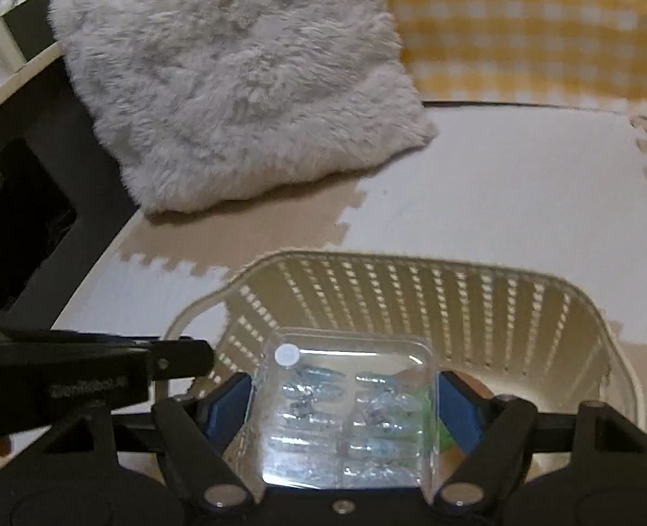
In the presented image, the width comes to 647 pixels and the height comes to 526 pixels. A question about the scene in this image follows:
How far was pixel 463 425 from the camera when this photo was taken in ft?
0.328

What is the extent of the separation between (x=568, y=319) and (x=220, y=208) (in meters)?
0.388

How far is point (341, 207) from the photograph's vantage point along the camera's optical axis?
38.7cm

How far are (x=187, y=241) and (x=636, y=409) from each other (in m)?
0.434

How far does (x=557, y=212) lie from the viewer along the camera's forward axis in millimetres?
294

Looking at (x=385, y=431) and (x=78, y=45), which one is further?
(x=78, y=45)

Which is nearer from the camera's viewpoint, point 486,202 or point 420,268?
point 420,268

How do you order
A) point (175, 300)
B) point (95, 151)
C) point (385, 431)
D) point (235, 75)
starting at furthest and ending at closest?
point (95, 151)
point (175, 300)
point (235, 75)
point (385, 431)

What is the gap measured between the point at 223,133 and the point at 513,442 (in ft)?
1.193

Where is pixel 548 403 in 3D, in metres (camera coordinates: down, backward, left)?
(0.080, -0.196, -0.129)

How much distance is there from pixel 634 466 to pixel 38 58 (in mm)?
554

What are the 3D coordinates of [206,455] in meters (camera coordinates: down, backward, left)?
(0.035, -0.066, 0.022)

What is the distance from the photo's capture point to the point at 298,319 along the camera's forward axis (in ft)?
0.838

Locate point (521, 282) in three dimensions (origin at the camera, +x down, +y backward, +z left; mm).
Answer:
(8, -165, -88)

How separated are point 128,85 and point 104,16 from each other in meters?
0.083

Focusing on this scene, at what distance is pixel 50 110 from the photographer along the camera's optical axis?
384 mm

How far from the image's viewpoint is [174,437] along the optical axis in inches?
2.83

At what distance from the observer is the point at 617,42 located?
11.06 inches

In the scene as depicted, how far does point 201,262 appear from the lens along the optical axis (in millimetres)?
402

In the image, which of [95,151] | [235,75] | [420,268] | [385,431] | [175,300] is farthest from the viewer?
[95,151]

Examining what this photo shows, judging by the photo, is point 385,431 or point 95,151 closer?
point 385,431

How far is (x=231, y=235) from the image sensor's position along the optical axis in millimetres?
415

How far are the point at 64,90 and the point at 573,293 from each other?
542 millimetres
